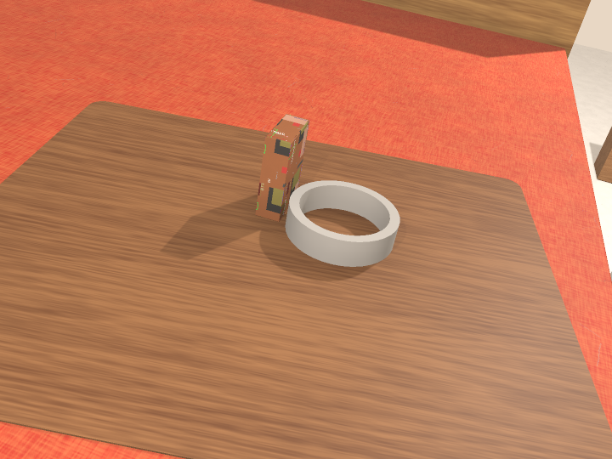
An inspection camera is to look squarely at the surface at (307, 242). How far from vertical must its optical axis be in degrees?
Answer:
90°
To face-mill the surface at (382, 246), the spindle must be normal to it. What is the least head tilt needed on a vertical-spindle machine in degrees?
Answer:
90°
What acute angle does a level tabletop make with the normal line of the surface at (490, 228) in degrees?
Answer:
90°
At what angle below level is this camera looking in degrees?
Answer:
34°
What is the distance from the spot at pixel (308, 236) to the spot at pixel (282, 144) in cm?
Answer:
7 centimeters
